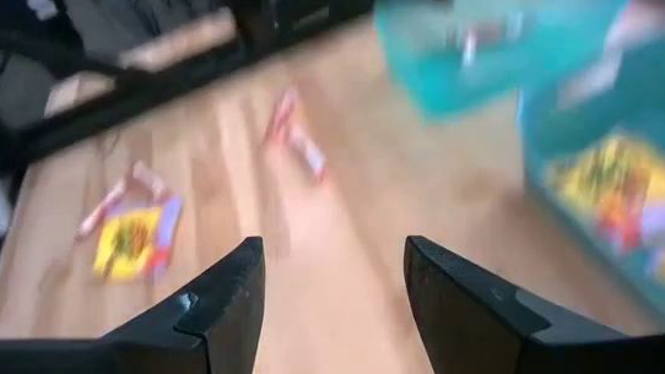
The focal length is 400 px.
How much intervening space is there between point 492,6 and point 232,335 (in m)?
0.475

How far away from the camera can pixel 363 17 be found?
514 mm

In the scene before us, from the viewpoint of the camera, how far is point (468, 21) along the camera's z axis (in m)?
0.444

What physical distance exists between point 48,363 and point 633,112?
0.378 metres

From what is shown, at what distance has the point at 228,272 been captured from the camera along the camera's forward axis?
0.079 meters

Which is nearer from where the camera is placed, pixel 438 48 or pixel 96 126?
pixel 438 48

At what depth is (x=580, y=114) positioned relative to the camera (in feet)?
0.968

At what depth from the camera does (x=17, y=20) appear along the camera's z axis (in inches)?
55.37

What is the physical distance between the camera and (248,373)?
84mm

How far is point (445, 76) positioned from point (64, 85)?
596 millimetres

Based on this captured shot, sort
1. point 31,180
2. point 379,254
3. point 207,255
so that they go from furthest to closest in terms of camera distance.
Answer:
point 31,180 → point 207,255 → point 379,254

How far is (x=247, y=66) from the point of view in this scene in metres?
0.508

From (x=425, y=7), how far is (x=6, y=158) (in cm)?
53.9

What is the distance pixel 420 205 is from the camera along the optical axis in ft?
1.071

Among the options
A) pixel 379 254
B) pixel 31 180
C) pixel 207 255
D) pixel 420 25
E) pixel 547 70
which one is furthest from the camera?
pixel 31 180

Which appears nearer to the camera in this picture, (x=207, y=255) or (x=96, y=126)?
(x=207, y=255)

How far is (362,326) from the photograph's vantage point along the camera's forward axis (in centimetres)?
27.7

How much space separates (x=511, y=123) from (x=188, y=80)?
1.230 feet

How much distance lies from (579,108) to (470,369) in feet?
0.908

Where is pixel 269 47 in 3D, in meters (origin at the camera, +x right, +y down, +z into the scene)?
(-0.081, -0.178, 0.503)

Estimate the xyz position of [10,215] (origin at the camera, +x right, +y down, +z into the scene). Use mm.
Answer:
(-386, 34, 449)

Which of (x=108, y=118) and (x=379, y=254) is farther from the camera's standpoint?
(x=108, y=118)

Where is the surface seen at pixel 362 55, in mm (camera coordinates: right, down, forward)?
(34, -153, 468)
